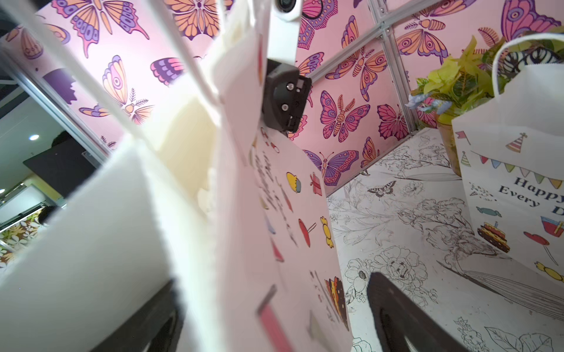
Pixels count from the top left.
[request] fingertips to the bag at (x=510, y=133) under 60 cm?
[reply] Yes.
